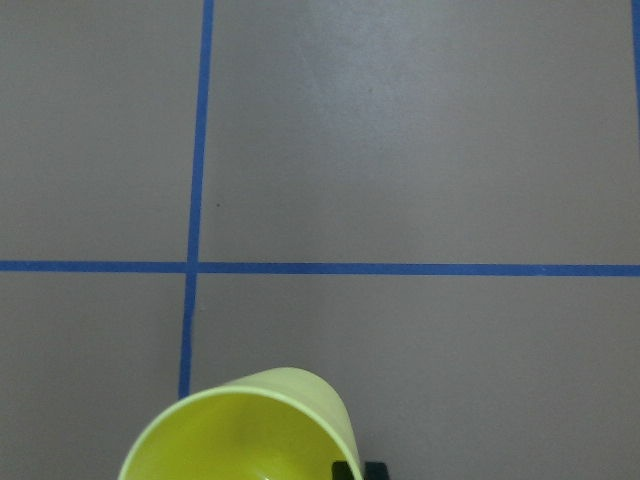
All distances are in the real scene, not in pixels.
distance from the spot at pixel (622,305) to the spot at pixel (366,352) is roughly 23 centimetres
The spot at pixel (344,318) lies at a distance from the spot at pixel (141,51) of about 31 centimetres.
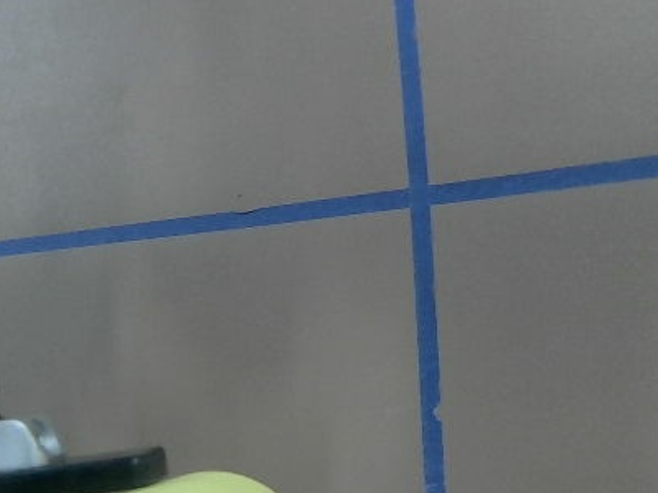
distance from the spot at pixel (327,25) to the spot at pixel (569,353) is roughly 21 centimetres
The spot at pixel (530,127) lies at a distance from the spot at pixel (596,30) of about 5 centimetres.
